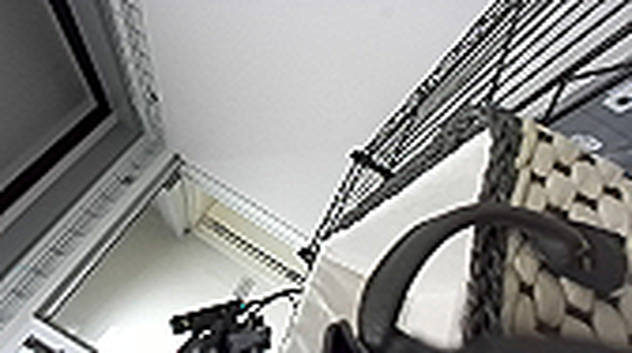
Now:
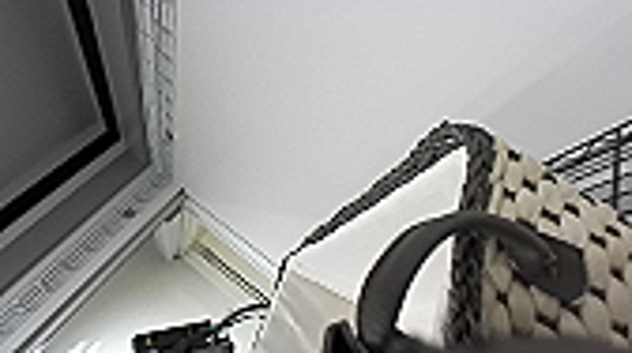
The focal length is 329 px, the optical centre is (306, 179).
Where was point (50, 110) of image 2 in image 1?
[39, 86]
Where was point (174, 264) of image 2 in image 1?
[186, 239]
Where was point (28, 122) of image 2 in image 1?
[19, 98]
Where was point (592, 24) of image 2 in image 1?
out of view
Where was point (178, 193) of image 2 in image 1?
[173, 158]
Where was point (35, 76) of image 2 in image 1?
[18, 51]
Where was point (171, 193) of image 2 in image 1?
[166, 158]
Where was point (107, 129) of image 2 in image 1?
[97, 103]
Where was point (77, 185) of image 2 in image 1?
[75, 158]
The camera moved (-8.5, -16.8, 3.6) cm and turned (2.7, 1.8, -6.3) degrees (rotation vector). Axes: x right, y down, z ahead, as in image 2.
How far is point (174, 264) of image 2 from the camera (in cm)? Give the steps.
Same point in image 1: (186, 239)
Lens distortion: small
Without the rotation = (186, 239) rotated by (-2.7, -1.8, 6.3) degrees = (166, 242)
Disparity in y = 242 - 264 = -22 px
Pixels from centre = 242 - 179 = 63 px
Depth = (focal length * move down - pixels from centre * move ahead) / disparity = (329 * (-16.8) - 63 * 3.6) / (-22) = (-5527.2 - 226.8) / (-22) = -5754 / (-22) = 261.5 cm
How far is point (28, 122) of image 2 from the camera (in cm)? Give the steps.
Same point in image 1: (19, 98)
Lens distortion: small
Without the rotation = (19, 98) rotated by (-2.7, -1.8, 6.3) degrees = (14, 80)
Disparity in y = 80 - 122 = -42 px
Pixels from centre = 80 - 179 = -99 px
Depth = (focal length * move down - pixels from centre * move ahead) / disparity = (329 * (-16.8) - (-99) * 3.6) / (-42) = (-5527.2 - (-356.4)) / (-42) = -5170.8 / (-42) = 123.1 cm
